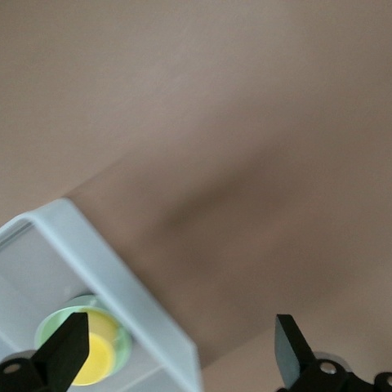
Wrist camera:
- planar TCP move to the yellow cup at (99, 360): left 5in, down 6in
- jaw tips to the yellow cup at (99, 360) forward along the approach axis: 8in
